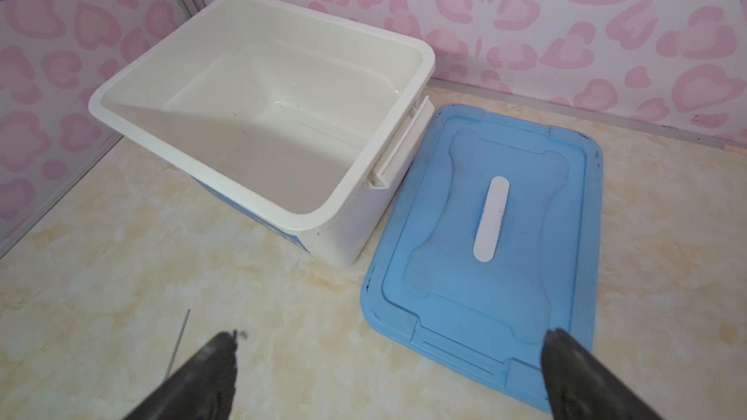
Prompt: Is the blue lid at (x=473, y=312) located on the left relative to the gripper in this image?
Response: No.

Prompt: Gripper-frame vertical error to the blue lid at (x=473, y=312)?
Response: 20.7 centimetres down.

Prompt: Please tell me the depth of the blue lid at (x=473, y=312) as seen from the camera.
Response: Approx. 35.4 centimetres.

